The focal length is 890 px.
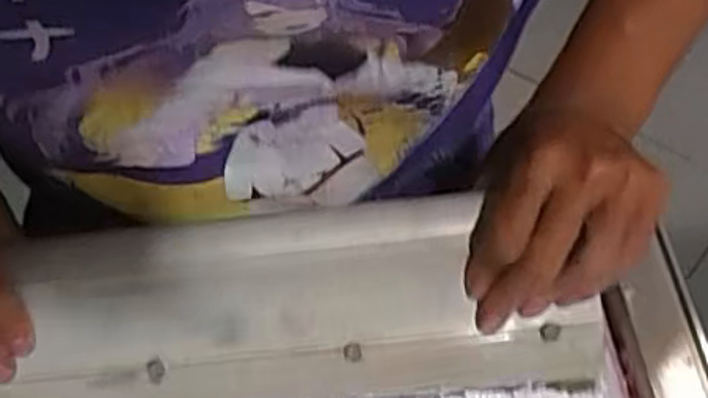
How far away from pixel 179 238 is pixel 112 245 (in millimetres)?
34

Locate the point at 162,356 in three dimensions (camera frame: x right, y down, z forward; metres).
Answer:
(-0.097, 0.080, 0.444)

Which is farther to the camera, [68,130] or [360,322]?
[360,322]

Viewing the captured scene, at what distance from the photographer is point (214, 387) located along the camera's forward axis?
0.448 metres

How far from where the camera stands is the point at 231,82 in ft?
1.231

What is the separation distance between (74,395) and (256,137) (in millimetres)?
166

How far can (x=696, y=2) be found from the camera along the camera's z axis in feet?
1.513

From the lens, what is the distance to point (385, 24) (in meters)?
0.342

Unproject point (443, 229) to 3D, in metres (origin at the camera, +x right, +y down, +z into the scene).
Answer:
(0.044, 0.015, 0.440)

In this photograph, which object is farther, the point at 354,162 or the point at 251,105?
the point at 354,162

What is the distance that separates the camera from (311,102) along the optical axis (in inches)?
16.17

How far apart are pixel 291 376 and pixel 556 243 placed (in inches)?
5.80

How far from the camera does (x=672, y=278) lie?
492 millimetres

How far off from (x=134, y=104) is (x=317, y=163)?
0.102 metres

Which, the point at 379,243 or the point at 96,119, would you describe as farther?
the point at 379,243

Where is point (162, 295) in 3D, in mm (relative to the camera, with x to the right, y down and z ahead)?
(-96, 48, 441)

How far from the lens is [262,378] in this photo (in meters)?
0.451

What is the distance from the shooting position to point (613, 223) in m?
0.417

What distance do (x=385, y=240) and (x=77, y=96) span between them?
16.2cm

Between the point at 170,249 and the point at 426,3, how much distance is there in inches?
7.30

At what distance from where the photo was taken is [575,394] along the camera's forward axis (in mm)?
456
